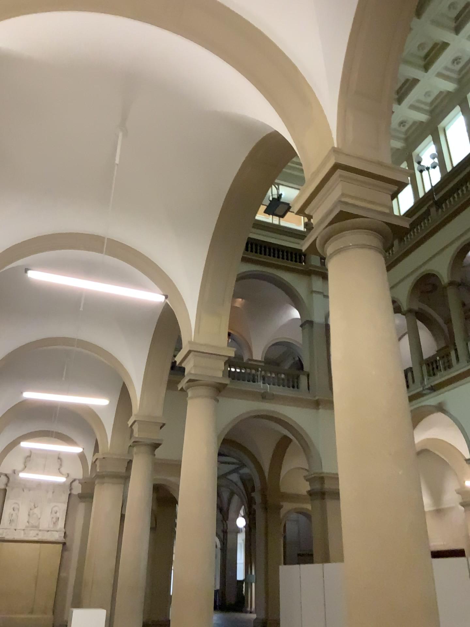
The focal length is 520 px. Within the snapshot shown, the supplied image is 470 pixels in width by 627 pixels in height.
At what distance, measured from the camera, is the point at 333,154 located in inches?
176

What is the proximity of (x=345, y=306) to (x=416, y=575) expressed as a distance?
6.01 feet

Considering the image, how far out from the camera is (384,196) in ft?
14.4

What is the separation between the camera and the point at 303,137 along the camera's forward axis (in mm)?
4586

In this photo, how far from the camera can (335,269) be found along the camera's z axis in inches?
165

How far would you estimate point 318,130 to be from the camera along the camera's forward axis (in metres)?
4.59

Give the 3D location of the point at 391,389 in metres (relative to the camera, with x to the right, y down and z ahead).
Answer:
(1.08, 0.54, 3.63)

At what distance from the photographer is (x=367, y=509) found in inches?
128

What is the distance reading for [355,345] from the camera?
3.76 m

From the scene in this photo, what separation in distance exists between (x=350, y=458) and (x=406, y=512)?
457mm

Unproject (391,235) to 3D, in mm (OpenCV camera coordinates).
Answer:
(1303, -642, 4391)

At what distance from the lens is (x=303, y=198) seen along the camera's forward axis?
15.0 ft

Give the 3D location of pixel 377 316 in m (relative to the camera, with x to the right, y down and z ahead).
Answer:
(1.04, 0.03, 3.87)

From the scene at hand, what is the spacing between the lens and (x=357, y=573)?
312cm
